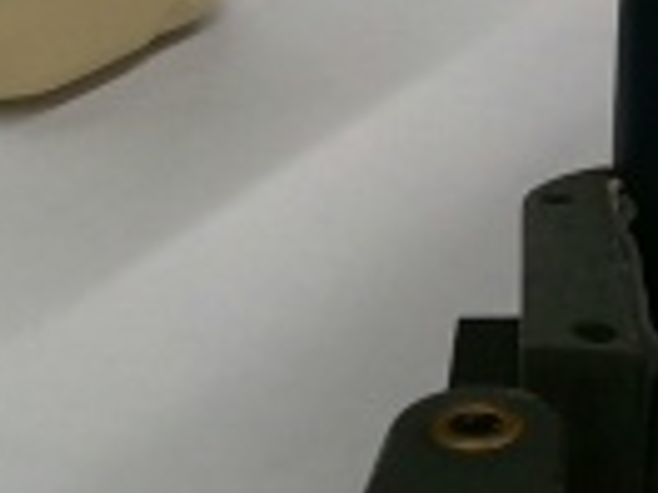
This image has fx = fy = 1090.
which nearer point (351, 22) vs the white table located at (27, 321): The white table located at (27, 321).
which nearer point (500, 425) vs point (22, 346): Point (500, 425).
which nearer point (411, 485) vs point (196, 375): Point (411, 485).
